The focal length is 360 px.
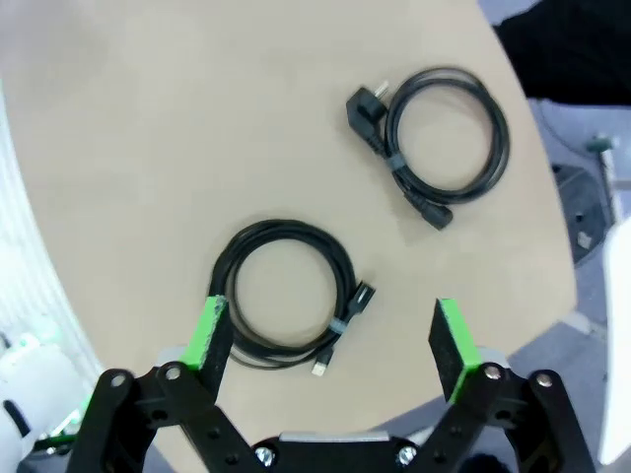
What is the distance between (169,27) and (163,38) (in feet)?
0.05

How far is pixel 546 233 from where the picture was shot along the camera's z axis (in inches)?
15.16

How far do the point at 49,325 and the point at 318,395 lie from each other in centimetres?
46.9

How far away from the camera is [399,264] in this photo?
1.221ft

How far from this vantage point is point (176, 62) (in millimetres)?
324

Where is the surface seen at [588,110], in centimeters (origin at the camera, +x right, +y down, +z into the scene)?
(132.3, -65.2, 128.9)

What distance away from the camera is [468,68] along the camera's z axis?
0.35 meters

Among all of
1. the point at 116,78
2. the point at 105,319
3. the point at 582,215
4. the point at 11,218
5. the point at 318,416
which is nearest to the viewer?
the point at 116,78

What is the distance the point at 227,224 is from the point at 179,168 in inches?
2.98

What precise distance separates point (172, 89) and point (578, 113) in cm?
175.2

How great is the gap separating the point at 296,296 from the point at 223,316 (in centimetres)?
23.7

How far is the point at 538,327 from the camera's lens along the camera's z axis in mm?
403

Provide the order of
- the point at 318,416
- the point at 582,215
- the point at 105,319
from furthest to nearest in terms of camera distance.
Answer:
the point at 582,215 > the point at 318,416 > the point at 105,319

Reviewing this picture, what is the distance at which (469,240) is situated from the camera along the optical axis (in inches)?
14.81

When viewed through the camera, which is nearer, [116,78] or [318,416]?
[116,78]

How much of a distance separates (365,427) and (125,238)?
0.35 meters

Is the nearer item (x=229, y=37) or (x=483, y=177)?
(x=229, y=37)

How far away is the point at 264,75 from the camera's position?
0.34m

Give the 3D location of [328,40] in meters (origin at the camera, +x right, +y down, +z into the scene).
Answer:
(0.012, -0.216, 0.335)

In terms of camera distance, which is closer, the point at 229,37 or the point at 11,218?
the point at 229,37

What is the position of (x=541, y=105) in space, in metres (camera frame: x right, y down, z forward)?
(0.992, -0.612, 1.269)

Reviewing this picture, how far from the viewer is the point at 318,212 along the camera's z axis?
357mm

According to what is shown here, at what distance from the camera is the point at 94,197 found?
0.33m
